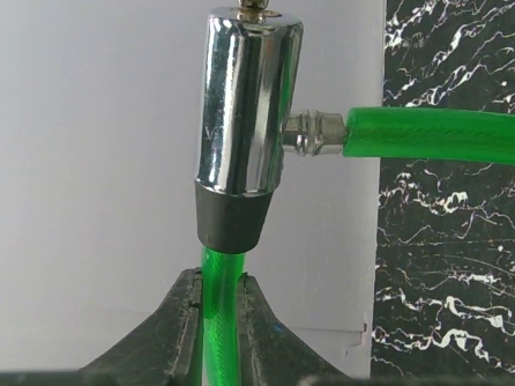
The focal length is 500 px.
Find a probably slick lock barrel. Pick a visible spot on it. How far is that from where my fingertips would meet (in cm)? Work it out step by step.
Where the fingertips would meet: at (218, 282), depth ~ 14.9 cm
Probably slick lock barrel: at (254, 34), depth ~ 10.0 cm
Forward = object depth - fingertip depth = 10.0 - 14.9 = -4.9 cm
Right of the fingertips ~ 0.8 cm
Down from the fingertips ~ -5.6 cm
Straight-line distance = sqrt(forward**2 + right**2 + down**2) = sqrt((-4.9)**2 + 0.8**2 + (-5.6)**2) = 7.5 cm
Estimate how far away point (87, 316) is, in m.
0.703
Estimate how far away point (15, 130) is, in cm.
69.0
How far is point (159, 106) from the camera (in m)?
0.744
